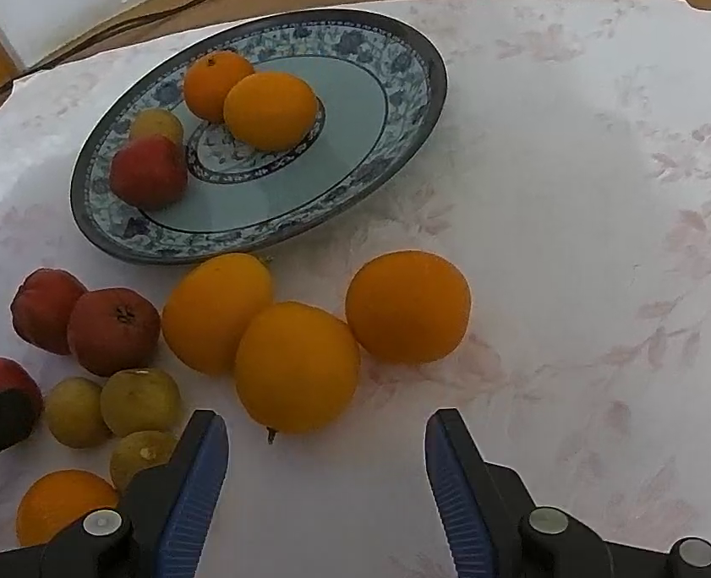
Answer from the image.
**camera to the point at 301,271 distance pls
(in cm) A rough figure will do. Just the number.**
18

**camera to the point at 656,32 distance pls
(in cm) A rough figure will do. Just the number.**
22

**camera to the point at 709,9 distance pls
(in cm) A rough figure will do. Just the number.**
24

